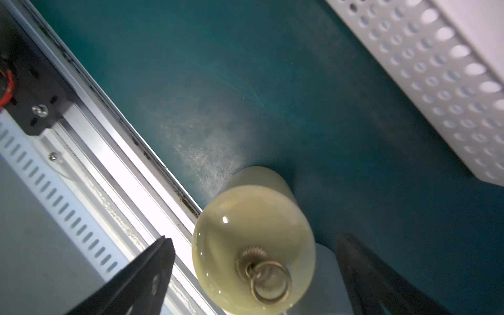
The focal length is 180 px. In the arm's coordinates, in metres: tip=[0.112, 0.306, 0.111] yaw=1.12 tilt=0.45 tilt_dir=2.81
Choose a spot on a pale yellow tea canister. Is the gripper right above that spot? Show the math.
Pale yellow tea canister: pixel (253, 219)
Going straight down, the gripper lands at: (253, 241)
Offset right in the picture: about 0.000 m
Offset up in the picture: about 0.012 m
Picture right, in the arm's axes = (cos(yaw), sin(yaw)) = (cos(1.12), sin(1.12)) = (0.436, 0.900)
Picture up, in the arm's axes = (-sin(yaw), cos(yaw)) = (-0.900, 0.436)
Move = offset right * picture right + offset up * picture up = 0.000 * (0.436, 0.900) + 0.012 * (-0.900, 0.436) = (-0.011, 0.005) m
Goal = tip + move = (0.112, 0.306) + (-0.011, 0.005) = (0.101, 0.311) m
Distance to move = sqrt((-0.011)^2 + 0.005^2) = 0.012 m
Lined up (within 0.02 m)? 0.012 < 0.02, so yes
